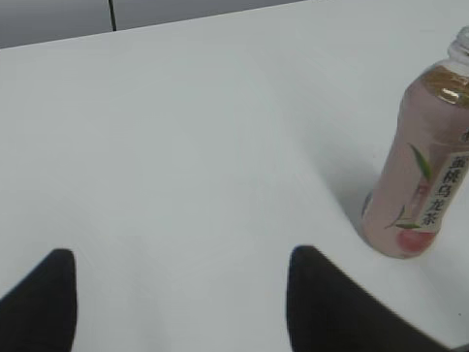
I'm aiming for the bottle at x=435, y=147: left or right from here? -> right
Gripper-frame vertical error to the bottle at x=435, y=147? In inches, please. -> down: 1.9 in
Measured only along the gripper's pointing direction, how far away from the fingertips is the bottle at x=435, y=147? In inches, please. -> around 8.5 in
